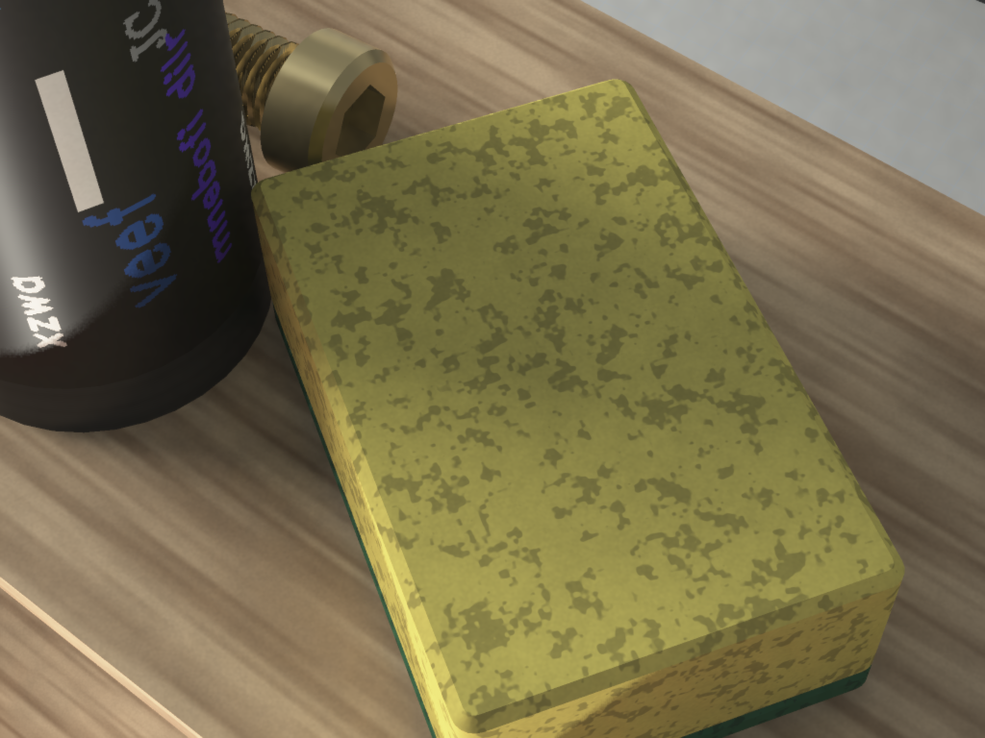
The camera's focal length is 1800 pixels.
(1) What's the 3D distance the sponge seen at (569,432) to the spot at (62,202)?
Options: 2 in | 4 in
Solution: 4 in
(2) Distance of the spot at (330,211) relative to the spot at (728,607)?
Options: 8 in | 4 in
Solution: 4 in
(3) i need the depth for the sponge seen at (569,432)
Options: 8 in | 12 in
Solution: 12 in
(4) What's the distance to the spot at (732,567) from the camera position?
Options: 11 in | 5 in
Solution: 11 in
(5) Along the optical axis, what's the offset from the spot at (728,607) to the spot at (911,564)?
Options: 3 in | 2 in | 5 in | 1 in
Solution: 2 in
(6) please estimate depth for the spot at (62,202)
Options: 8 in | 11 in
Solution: 11 in
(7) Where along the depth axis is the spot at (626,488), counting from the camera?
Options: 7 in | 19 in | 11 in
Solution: 11 in
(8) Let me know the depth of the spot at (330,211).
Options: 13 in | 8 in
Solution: 13 in
